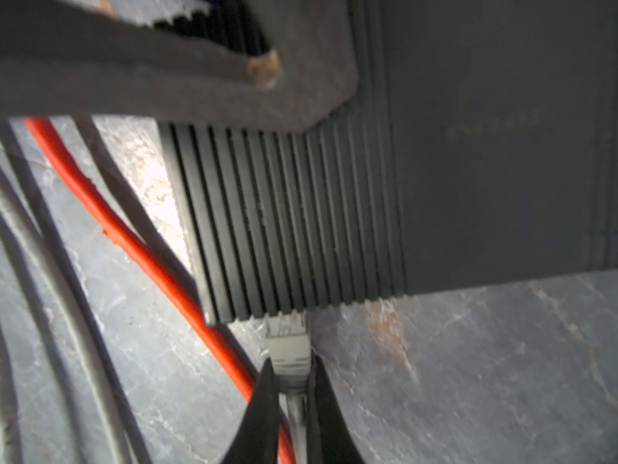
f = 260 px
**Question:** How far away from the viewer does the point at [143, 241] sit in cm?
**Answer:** Close to 8.8 cm.

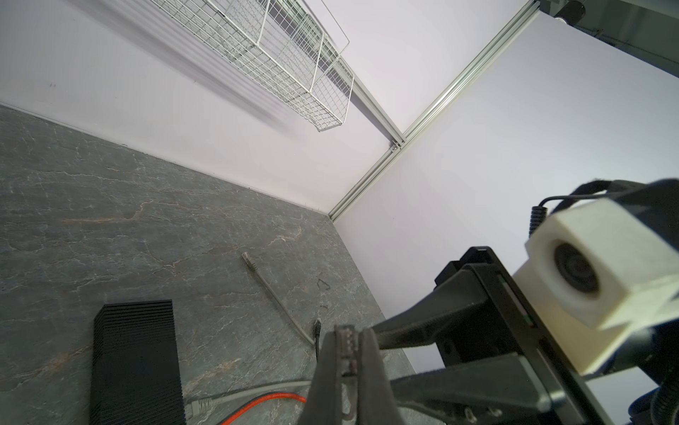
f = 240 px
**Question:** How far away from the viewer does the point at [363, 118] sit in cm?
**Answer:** Close to 75.3 cm.

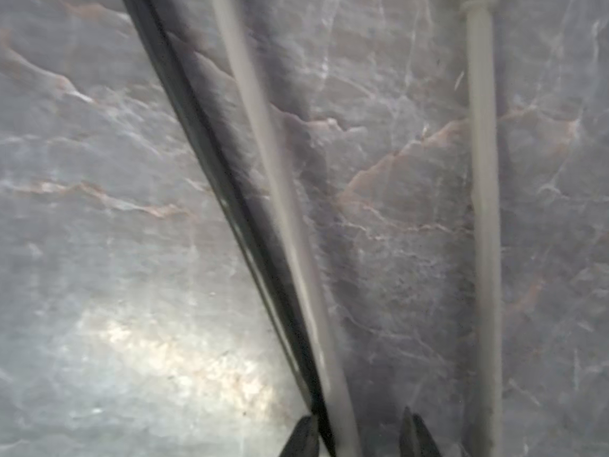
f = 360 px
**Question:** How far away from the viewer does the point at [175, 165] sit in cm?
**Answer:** Close to 10.0 cm.

